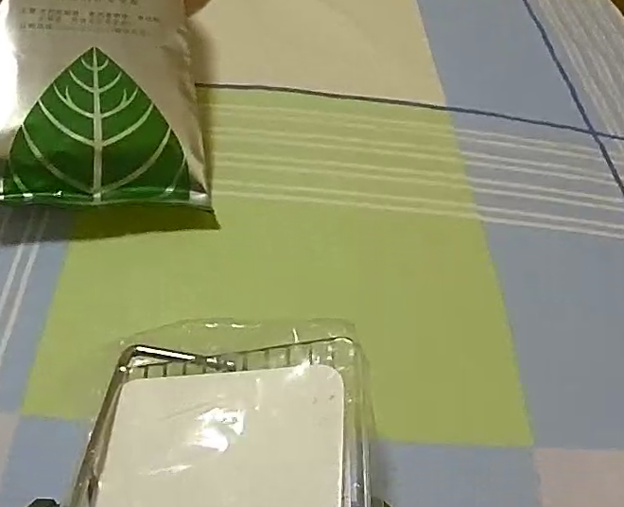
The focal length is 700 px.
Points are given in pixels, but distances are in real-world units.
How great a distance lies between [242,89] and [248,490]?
215mm

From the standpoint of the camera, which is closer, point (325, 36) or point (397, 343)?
point (397, 343)

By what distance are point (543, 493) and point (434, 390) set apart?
0.04 meters

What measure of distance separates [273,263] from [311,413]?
0.339ft

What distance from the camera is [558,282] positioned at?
0.24 metres

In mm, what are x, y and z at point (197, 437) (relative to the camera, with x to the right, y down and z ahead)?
(-21, 35, 130)

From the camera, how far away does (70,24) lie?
24.4cm

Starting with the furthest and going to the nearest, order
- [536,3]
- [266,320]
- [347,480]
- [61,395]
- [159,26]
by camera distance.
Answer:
1. [536,3]
2. [159,26]
3. [266,320]
4. [61,395]
5. [347,480]

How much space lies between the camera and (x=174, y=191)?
0.24 m

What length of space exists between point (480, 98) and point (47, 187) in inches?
7.92

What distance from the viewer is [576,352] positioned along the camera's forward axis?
0.724ft

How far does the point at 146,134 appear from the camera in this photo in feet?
0.79

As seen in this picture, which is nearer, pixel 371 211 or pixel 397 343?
pixel 397 343

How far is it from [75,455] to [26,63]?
0.14 meters

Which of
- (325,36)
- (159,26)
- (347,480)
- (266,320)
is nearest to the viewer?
(347,480)

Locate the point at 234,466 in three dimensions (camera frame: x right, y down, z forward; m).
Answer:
(-0.014, 0.039, 0.125)

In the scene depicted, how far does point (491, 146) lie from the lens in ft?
0.97

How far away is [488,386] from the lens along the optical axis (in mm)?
206

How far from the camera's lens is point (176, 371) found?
0.14m

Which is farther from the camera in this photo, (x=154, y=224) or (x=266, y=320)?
(x=154, y=224)

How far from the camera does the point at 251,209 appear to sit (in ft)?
0.81

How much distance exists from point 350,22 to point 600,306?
20.3 centimetres

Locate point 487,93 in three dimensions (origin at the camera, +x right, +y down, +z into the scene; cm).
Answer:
(8.5, -7.7, 32.8)
